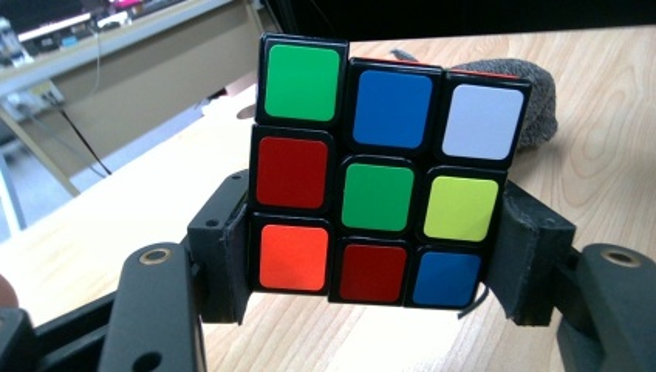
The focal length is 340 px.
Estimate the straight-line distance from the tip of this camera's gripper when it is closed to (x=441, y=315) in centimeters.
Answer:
10.4

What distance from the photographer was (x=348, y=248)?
0.272 feet

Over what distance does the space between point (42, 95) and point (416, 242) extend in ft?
5.057

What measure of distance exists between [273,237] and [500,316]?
141 millimetres

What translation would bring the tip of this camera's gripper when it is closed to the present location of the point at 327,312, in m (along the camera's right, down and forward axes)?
(-0.010, 0.071, 0.083)

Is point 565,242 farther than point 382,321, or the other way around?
point 382,321

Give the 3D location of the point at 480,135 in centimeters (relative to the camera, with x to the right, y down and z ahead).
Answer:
(3.5, -1.1, 7.6)

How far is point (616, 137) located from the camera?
24.2cm

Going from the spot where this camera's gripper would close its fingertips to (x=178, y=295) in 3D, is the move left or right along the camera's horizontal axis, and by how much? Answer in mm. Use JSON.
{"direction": "left", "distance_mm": 36}

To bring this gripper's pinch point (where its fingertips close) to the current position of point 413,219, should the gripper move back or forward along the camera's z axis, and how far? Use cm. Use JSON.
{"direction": "back", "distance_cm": 3.0}

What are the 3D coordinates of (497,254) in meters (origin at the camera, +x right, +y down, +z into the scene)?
(0.041, 0.017, 0.082)

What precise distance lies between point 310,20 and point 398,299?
60.12 inches

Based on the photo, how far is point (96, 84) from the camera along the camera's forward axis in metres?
1.302

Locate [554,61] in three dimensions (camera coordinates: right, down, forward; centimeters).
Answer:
(24.0, -13.2, 35.3)

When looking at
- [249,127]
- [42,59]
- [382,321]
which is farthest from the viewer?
[42,59]

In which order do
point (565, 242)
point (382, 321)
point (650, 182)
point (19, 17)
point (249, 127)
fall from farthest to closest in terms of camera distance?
point (19, 17), point (249, 127), point (650, 182), point (382, 321), point (565, 242)

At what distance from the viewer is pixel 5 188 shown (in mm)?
1245

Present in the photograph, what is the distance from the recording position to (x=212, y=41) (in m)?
1.618

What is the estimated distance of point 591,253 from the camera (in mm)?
67

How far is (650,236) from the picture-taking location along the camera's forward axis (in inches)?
7.02

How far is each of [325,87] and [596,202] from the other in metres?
0.212

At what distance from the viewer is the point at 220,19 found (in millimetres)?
1623

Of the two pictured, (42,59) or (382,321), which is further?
(42,59)

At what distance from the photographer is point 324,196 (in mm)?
80

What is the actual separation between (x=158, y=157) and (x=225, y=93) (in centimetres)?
198.7

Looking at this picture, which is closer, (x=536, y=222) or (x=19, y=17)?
(x=536, y=222)

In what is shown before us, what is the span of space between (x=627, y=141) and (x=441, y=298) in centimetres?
24.4
